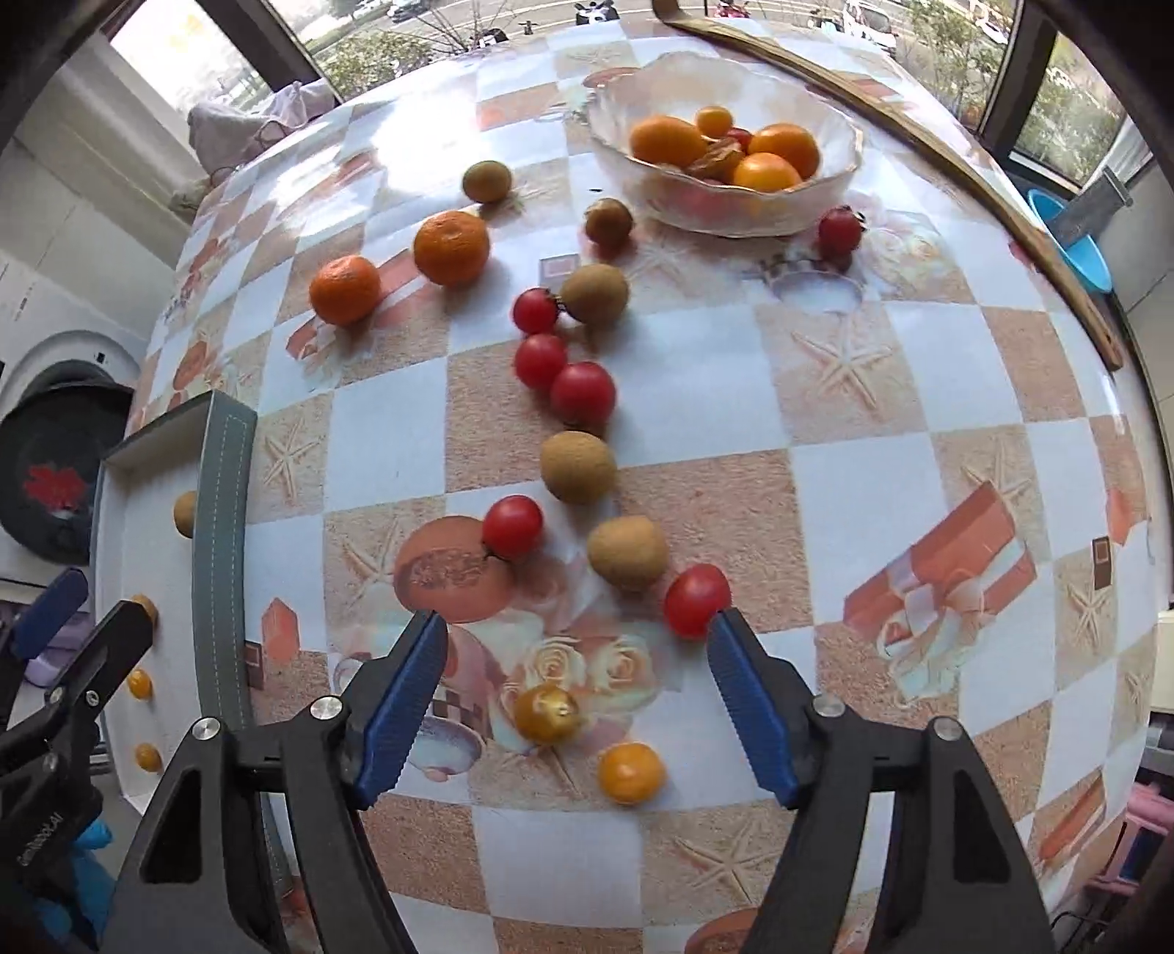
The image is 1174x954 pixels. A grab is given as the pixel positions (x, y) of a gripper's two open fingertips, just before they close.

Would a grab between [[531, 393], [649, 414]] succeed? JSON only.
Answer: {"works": true}

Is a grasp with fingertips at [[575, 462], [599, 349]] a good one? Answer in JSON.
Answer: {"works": false, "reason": "blocked"}

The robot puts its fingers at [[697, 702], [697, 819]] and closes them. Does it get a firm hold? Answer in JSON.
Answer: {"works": false, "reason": "misses"}

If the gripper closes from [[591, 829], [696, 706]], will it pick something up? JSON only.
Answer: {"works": true}

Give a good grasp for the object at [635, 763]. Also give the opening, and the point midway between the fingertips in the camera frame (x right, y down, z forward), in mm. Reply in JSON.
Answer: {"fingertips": [[627, 823], [632, 703]], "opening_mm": 48, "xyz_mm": [19, 92, 136]}

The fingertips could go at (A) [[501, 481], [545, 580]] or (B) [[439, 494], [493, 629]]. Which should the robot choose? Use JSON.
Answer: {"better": "A", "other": "misses"}

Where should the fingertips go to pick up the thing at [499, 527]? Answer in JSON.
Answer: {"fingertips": [[486, 497], [560, 569]]}

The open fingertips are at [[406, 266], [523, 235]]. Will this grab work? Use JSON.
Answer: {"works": true}

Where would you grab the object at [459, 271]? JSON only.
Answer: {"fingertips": [[410, 295], [514, 229]]}

